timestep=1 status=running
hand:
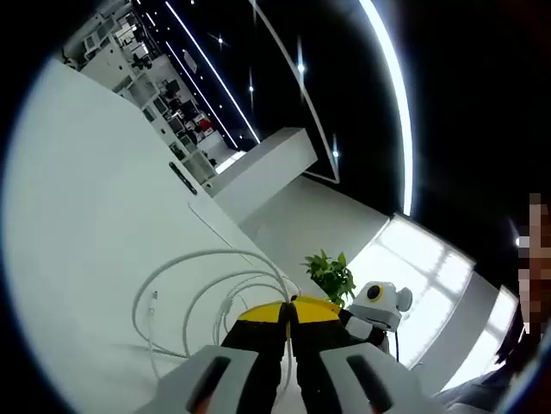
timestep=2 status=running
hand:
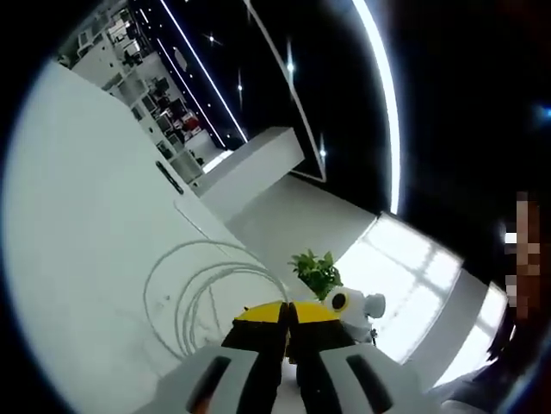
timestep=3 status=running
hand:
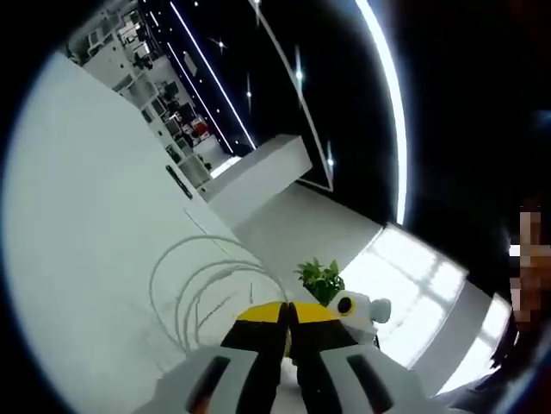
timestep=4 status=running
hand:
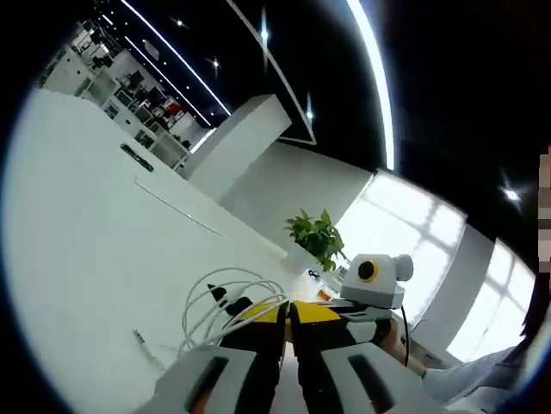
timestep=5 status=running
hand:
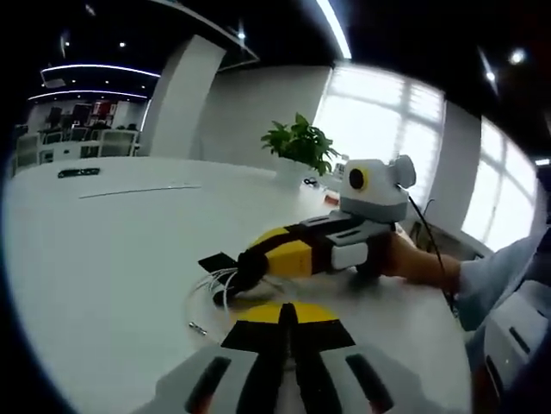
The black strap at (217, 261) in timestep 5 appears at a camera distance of 0.17 m.
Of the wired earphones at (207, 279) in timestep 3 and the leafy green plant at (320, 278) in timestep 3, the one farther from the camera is the leafy green plant.
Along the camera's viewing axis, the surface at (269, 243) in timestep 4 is 1.38 m out.
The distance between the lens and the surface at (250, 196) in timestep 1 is 2.82 m.
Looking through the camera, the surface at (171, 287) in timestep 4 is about 0.16 m away.
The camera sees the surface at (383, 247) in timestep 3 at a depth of 2.34 m.
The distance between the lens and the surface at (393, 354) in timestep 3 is 1.33 m.
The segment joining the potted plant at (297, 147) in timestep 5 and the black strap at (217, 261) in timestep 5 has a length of 0.68 m.
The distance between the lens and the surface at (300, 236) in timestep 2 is 2.83 m.
